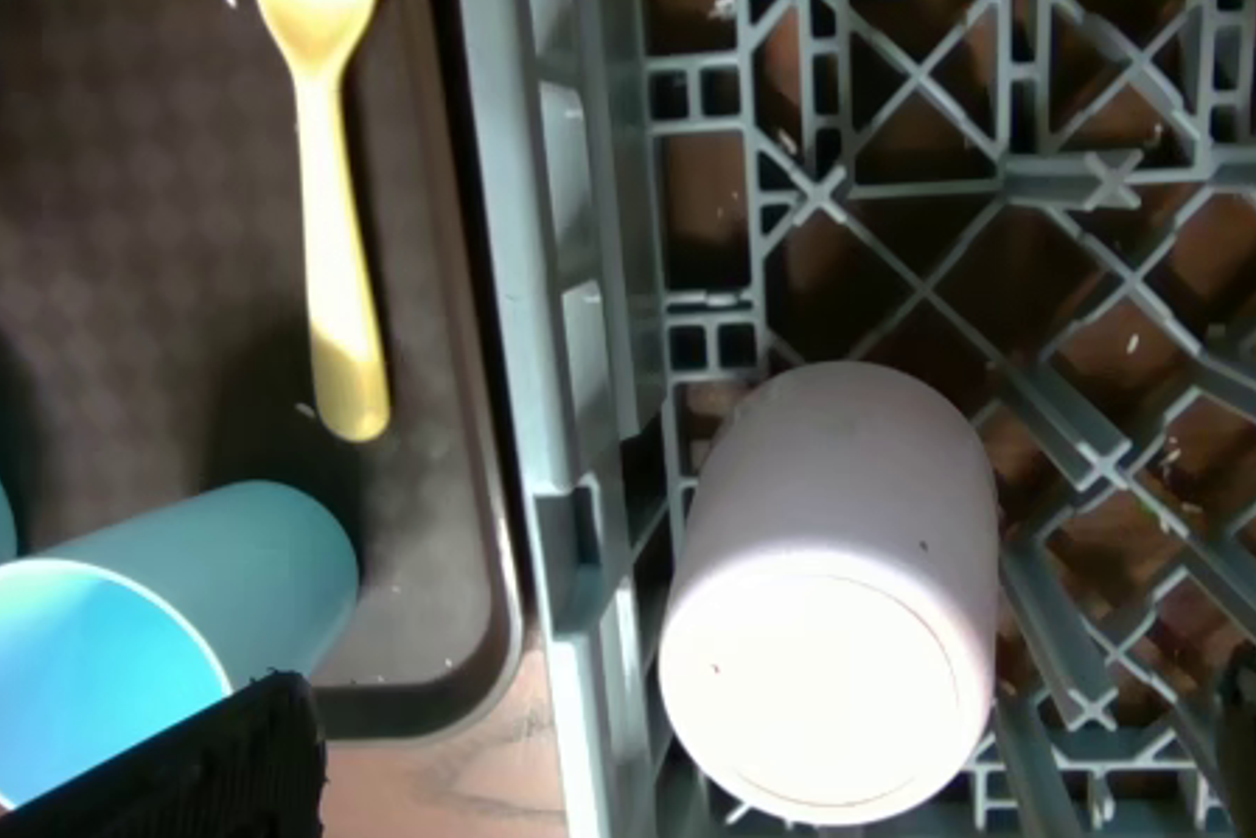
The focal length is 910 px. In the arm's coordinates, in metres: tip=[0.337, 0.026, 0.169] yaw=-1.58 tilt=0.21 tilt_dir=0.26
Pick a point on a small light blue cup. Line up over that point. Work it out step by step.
Small light blue cup: at (107, 632)
Going straight down, the gripper lands at: (771, 554)
Offset right in the image: about -0.191 m
Offset up in the image: about -0.063 m
Image right, in the arm's axes = (cos(yaw), sin(yaw)) = (cos(-1.58), sin(-1.58)) = (-0.009, -1.000)
Image up, in the arm's axes = (-sin(yaw), cos(yaw)) = (1.000, -0.009)
Move = offset right * image right + offset up * image up = -0.191 * (-0.009, -1.000) + (-0.063) * (1.000, -0.009) = (-0.061, 0.192) m
Goal = tip + move = (0.337, 0.026) + (-0.061, 0.192) = (0.276, 0.218) m
Length of the move = sqrt((-0.061)^2 + 0.192^2) = 0.201 m
Lined up before moving (within 0.02 m)? 0.201 >= 0.02, so no
